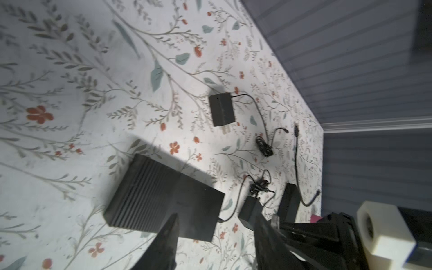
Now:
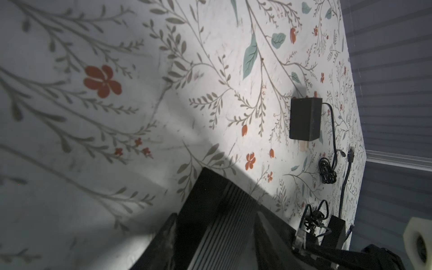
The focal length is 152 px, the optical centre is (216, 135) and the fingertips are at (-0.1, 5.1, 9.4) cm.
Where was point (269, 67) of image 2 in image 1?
[177, 79]
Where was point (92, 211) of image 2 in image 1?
[46, 189]
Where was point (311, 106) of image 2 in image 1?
[219, 100]
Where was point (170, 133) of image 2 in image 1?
[96, 137]
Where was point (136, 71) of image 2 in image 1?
[61, 104]
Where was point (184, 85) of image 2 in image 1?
[101, 106]
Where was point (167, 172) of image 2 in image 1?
[99, 162]
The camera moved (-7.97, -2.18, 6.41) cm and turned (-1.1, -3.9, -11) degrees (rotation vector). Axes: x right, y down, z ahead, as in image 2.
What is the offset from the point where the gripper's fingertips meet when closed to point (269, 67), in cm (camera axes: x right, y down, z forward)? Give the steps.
Same point in image 1: (177, 79)
Lens distortion: small
Without the rotation = (177, 79) rotated by (1.1, 3.9, 11) degrees = (199, 71)
Shift in x = 199 − 269 = -70 px
Pixels from centre = 199 − 216 = -17 px
Depth = (focal length × move right − pixels from centre × move ahead) ÷ shift = (152 × (-7.97) − (-17) × 6.41) ÷ (-70) = (-1211.44 − (-108.97)) ÷ (-70) = -1102.47 ÷ (-70) = 15.7 cm
Right of the camera ≈ 5.5 cm
Down from the camera ≈ -6.5 cm
Offset = (right, down, depth) − fingertips = (5.5, -6.5, 15.7) − (-0.1, 5.1, 9.4) = (5.6, -11.6, 6.3) cm
Would the fingertips close on that exact spot? no
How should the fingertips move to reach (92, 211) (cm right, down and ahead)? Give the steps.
Same point in image 1: (46, 189)
Lens distortion: small
Without the rotation = (46, 189) rotated by (1.1, 3.9, 11) degrees = (62, 152)
Shift in y = 152 − 211 = -59 px
Pixels from centre = 152 − 135 = 17 px
Depth = (focal length × move down − pixels from centre × move ahead) ÷ shift = (152 × (-2.18) − 17 × 6.41) ÷ (-59) = (-331.36 − 108.97) ÷ (-59) = -440.33 ÷ (-59) = 7.5 cm
Right of the camera ≈ -6.1 cm
Down from the camera ≈ 3.5 cm
Offset = (right, down, depth) − fingertips = (-6.1, 3.5, 7.5) − (-0.1, 5.1, 9.4) = (-6.0, -1.6, -1.9) cm
Would the fingertips close on that exact spot? no
